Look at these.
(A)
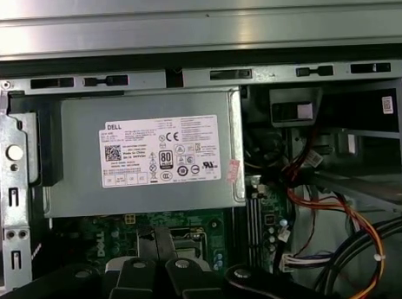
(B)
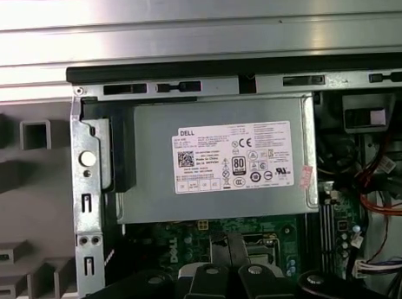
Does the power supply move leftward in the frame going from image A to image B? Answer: no
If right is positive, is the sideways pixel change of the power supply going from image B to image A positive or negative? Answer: negative
